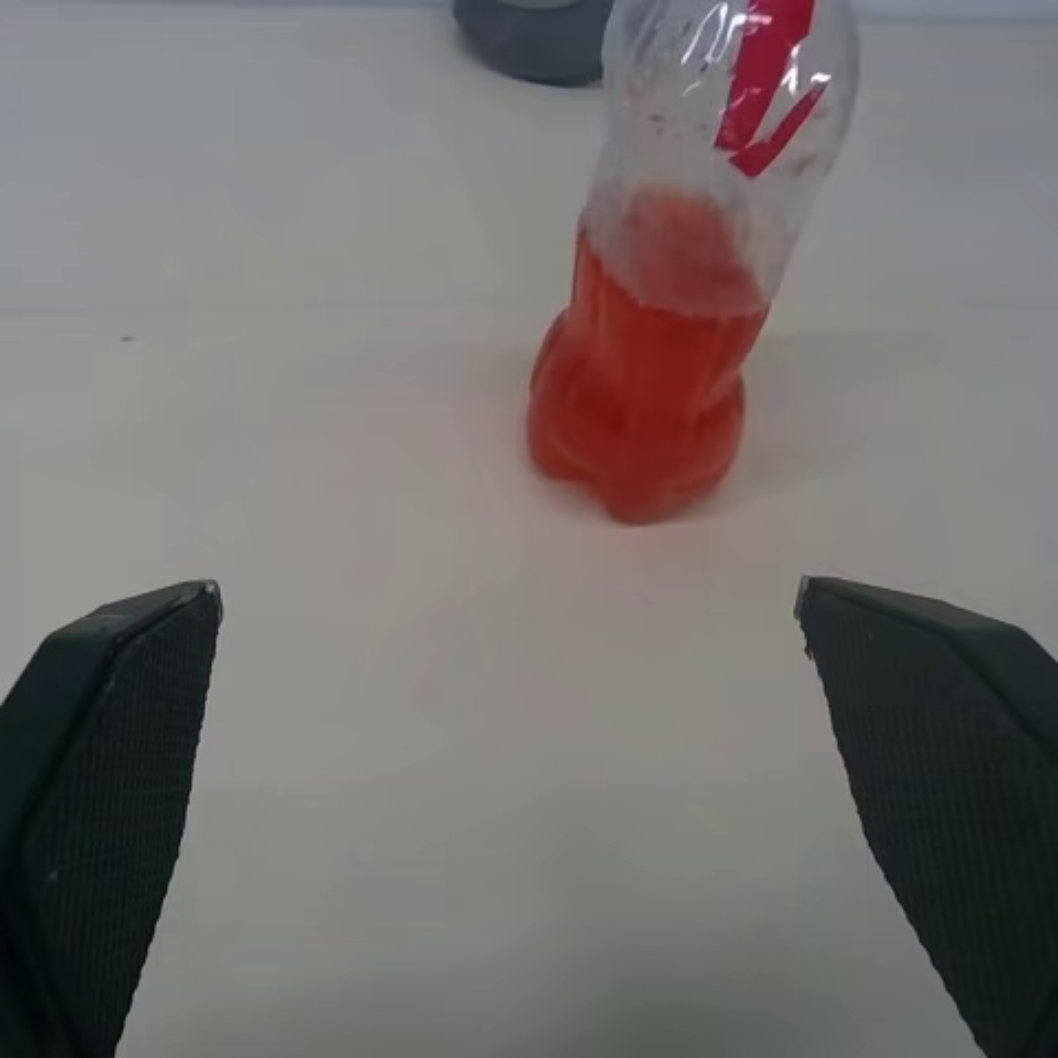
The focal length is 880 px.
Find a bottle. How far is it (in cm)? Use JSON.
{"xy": [732, 98], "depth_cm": 17.8}
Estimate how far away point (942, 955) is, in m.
0.08
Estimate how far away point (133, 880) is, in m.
0.07
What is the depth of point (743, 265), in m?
0.20
